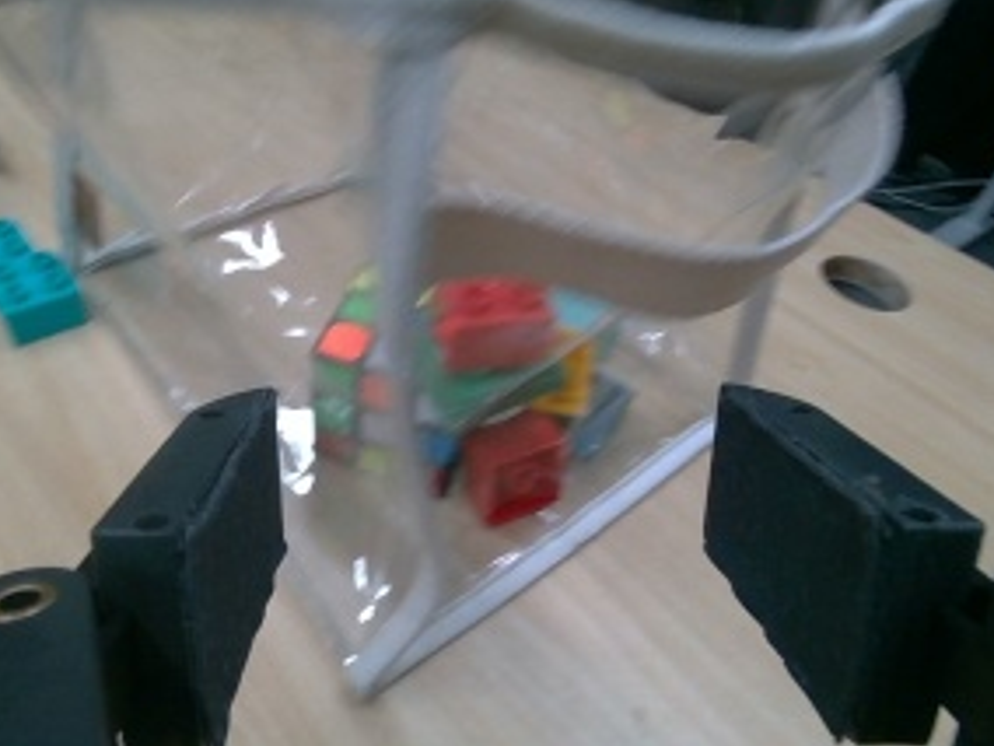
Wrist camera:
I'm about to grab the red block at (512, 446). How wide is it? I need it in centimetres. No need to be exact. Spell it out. three centimetres
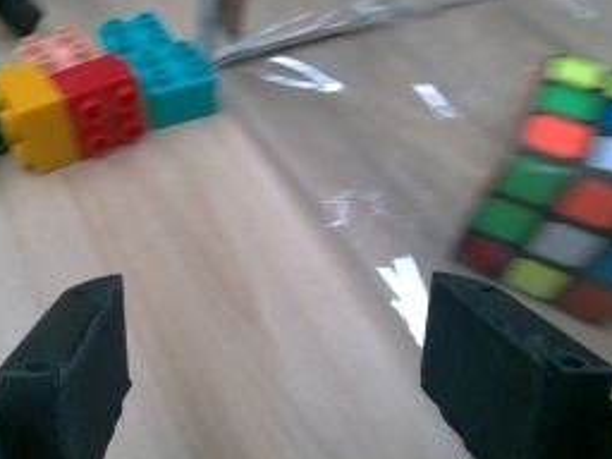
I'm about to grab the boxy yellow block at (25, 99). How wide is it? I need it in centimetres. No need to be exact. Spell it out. three centimetres
